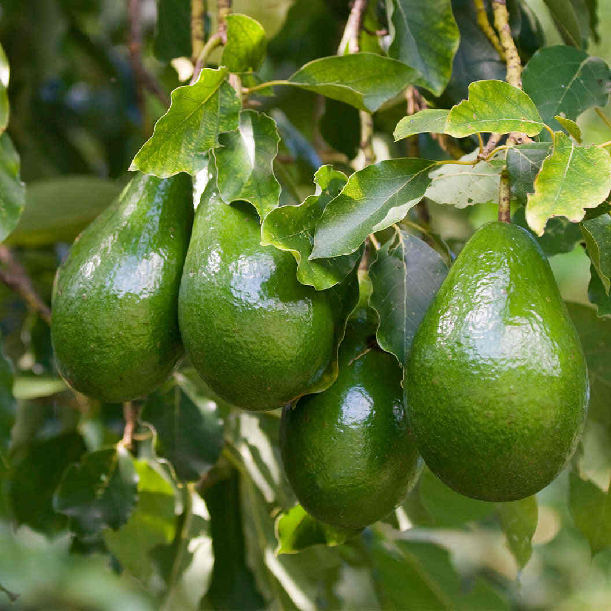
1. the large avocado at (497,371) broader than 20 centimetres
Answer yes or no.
No.
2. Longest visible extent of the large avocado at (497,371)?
around 4.8 inches
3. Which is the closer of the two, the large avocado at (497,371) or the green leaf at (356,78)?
The large avocado is closer.
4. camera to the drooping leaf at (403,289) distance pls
22.6 inches, roughly.
